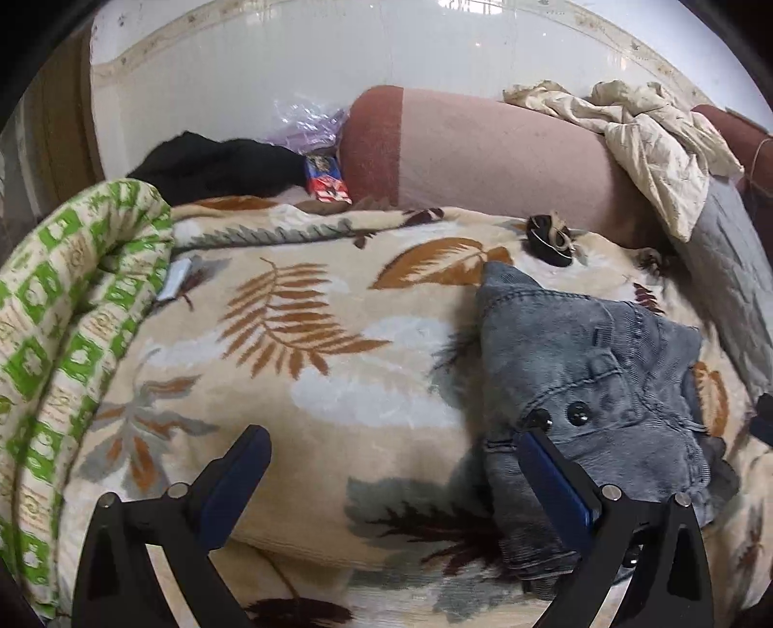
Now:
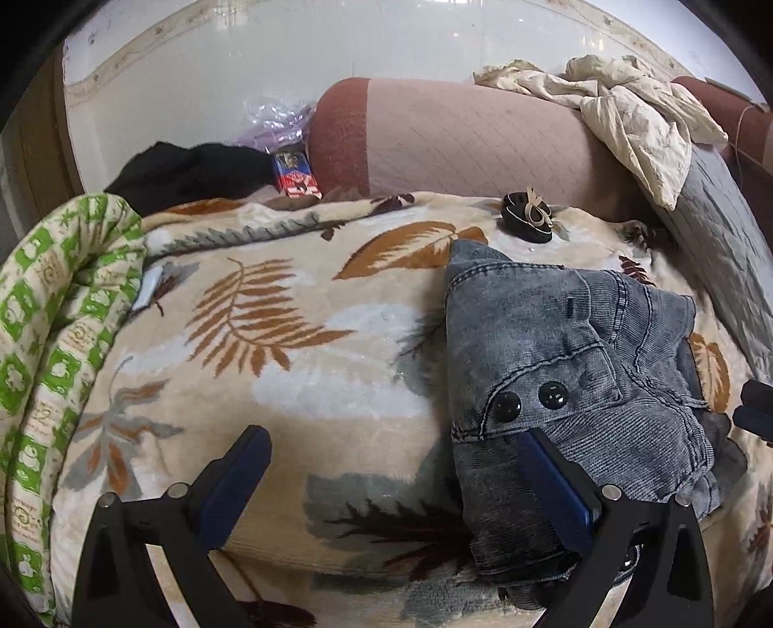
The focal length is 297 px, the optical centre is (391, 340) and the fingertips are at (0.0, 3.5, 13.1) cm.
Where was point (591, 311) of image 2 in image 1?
[613, 341]
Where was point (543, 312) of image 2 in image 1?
[572, 339]
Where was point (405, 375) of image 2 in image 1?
[440, 388]
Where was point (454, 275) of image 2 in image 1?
[490, 296]
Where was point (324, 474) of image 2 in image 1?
[364, 478]
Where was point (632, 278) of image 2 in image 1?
[646, 308]
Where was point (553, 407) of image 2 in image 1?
[578, 424]
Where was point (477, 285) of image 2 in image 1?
[513, 309]
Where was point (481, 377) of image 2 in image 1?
[518, 394]
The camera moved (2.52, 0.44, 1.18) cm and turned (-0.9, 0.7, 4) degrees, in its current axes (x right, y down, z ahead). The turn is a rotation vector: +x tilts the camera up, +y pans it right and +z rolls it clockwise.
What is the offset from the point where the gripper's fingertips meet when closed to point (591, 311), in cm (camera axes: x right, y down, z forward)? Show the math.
In image 1: (613, 341)
Lens distortion: too large to triangulate
Depth ~ 14.5 cm
Right of the camera ~ 11.8 cm
Down from the camera ~ -1.7 cm
Offset = (right, down, depth) - fingertips = (11.8, -1.7, 14.5) - (0.0, 3.5, 13.1) = (11.8, -5.2, 1.4) cm
Between the fingers? no
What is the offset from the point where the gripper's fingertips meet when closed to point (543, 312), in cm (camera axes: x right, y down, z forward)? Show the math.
In image 1: (572, 339)
Lens distortion: too large to triangulate
Depth ~ 14.3 cm
Right of the camera ~ 8.1 cm
Down from the camera ~ -1.5 cm
Offset = (right, down, depth) - fingertips = (8.1, -1.5, 14.3) - (0.0, 3.5, 13.1) = (8.1, -5.0, 1.2) cm
Between the fingers? no
